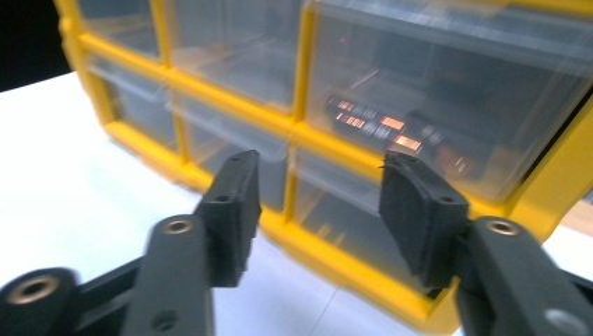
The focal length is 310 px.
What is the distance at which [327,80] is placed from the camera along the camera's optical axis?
0.540 feet

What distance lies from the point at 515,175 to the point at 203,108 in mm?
193

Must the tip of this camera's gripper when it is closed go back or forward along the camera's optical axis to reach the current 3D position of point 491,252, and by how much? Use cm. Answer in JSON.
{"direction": "back", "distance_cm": 5.0}

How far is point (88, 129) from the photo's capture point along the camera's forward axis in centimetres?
36.8

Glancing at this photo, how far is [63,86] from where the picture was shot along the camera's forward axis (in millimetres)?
442

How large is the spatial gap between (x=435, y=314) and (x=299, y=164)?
127 millimetres

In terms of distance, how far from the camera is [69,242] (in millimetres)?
248

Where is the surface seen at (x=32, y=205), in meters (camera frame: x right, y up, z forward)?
(-0.239, -0.034, 0.274)

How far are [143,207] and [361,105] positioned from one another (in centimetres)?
22.7

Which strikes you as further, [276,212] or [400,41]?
[276,212]

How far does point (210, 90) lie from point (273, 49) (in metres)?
0.063

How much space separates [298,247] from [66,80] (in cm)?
45.4

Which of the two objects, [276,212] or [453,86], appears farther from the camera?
[276,212]

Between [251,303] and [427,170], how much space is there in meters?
0.180

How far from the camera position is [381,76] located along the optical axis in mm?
149

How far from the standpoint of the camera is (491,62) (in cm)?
12.1

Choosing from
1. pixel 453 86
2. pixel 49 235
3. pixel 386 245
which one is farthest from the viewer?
pixel 49 235

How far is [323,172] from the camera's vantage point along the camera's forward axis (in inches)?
7.21

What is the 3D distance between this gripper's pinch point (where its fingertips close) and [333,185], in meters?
0.071

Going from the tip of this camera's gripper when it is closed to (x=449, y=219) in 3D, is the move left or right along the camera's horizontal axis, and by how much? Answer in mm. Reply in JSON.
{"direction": "right", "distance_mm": 30}

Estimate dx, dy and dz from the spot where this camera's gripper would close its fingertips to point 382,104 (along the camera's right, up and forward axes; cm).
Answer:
(3.5, 3.9, 4.3)

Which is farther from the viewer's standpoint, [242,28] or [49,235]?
[49,235]

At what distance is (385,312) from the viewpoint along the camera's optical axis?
0.224m

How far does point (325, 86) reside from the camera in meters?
0.167

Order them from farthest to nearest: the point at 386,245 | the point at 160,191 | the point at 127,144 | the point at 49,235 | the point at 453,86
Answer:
the point at 127,144, the point at 160,191, the point at 49,235, the point at 386,245, the point at 453,86

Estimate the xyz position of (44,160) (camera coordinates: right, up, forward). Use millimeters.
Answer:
(-268, 8, 321)

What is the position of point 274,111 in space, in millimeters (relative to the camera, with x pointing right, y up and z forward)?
(-13, 36, 193)
